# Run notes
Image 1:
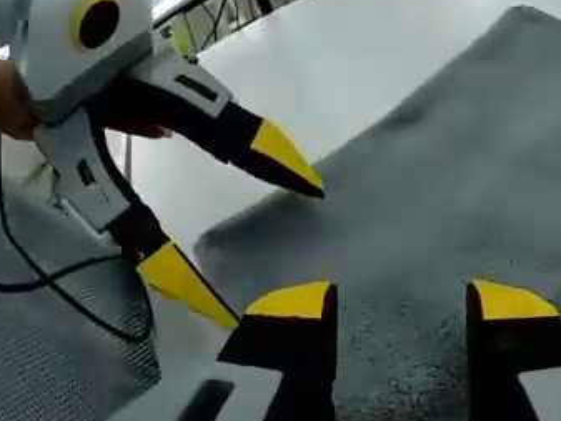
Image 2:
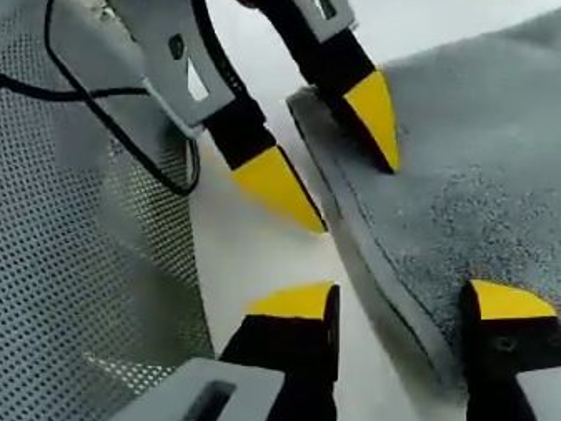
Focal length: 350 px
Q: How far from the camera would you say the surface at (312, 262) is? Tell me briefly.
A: Roughly 15.9 centimetres from the viewpoint.
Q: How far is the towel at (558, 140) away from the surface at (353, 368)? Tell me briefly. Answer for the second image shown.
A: Around 14.4 centimetres.
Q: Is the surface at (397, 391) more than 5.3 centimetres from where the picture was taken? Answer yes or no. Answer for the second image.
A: Yes
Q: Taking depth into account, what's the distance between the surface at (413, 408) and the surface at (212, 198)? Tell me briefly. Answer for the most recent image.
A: Looks like 14.3 centimetres.
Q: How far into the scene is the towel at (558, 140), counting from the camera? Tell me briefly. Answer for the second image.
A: Approximately 13.1 centimetres.
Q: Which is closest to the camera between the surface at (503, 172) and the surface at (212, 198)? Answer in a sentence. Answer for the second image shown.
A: The surface at (503, 172) is closer.
